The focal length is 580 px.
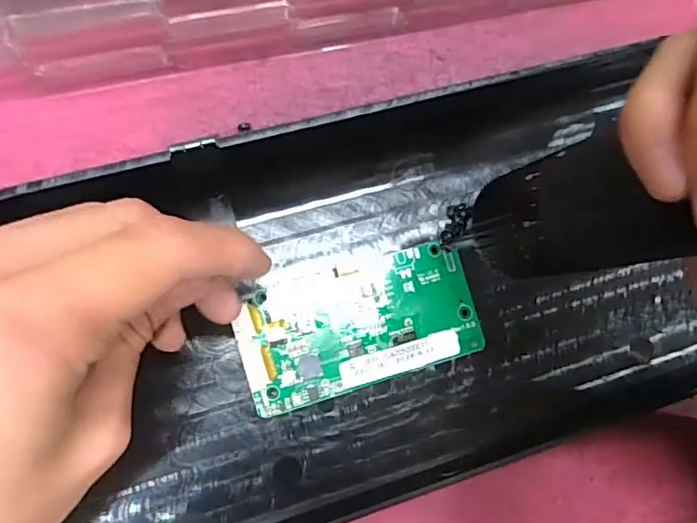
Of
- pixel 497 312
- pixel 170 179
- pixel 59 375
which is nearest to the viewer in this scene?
pixel 59 375

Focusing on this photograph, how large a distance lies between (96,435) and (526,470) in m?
0.175

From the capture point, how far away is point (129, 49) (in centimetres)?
23.8

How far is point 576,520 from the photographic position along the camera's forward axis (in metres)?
0.235

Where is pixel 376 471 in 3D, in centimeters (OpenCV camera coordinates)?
(1.2, 8.4, 22.3)

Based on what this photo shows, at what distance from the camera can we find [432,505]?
23.1cm

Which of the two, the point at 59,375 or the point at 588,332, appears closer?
the point at 59,375

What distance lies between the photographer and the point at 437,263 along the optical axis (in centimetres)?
23.5

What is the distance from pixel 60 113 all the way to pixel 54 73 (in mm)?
15

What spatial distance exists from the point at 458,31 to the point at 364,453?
0.615 ft

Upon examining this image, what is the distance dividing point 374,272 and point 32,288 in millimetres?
139

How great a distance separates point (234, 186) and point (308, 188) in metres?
0.029

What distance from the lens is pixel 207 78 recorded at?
244mm

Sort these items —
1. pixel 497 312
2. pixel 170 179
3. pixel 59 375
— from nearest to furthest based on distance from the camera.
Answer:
pixel 59 375
pixel 170 179
pixel 497 312

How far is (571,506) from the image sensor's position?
0.775 feet

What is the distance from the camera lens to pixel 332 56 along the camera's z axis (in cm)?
25.4

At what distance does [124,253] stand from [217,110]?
0.410ft

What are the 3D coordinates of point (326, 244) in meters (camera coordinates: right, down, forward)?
(-0.009, -0.006, 0.235)

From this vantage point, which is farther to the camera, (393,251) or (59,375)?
(393,251)

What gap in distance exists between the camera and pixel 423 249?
0.235 metres

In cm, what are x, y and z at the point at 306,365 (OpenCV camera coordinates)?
(-1.6, 4.1, 22.0)

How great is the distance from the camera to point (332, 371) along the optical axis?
0.222m
